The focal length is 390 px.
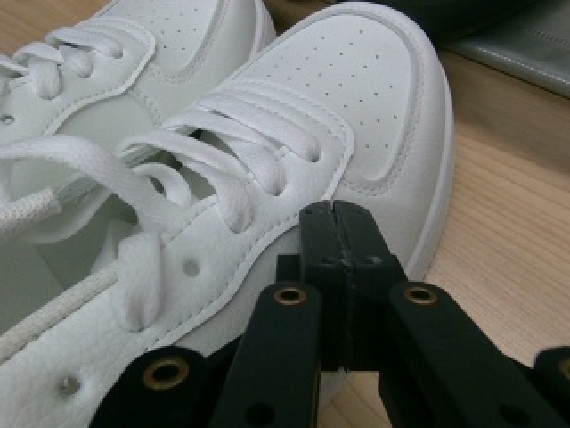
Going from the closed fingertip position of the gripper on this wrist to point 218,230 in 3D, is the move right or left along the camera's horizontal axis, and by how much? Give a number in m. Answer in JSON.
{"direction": "left", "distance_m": 0.029}

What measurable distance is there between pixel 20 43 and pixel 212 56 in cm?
20.9

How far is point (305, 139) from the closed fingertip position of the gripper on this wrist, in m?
0.030

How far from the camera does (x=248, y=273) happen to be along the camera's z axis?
0.093 metres

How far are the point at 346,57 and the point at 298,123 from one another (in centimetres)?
5.0

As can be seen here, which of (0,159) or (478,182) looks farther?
(478,182)

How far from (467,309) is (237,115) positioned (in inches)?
4.45

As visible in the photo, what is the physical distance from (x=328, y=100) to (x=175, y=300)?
8.8 cm

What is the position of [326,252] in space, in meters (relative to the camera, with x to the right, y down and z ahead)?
(0.009, 0.008, 0.082)

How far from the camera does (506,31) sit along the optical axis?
19.4cm

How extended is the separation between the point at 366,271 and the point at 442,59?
0.172 meters

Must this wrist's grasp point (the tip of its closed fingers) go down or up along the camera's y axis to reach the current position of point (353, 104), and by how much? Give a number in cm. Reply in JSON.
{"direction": "up", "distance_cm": 4.5}

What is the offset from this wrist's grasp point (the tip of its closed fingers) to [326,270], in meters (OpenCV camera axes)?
(-0.005, 0.005, -0.035)

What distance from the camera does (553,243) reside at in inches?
5.95

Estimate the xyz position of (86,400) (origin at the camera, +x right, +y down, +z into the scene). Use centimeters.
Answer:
(-3.7, 3.5, 7.4)

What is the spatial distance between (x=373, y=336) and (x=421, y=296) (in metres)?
0.013

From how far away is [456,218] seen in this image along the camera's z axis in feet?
0.540

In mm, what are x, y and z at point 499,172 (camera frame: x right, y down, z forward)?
(96, -19, 169)

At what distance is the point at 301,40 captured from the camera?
0.168m

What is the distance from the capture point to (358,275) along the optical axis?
0.075 meters

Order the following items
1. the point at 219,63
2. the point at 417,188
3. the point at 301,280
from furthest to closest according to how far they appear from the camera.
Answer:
the point at 219,63 → the point at 417,188 → the point at 301,280

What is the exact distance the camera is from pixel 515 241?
0.155 metres

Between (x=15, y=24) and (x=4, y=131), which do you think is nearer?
(x=4, y=131)

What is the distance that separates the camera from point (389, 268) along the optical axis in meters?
0.076

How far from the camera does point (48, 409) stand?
0.071 meters

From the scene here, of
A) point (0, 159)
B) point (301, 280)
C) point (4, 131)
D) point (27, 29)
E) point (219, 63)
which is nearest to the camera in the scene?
point (301, 280)

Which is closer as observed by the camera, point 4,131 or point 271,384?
point 271,384
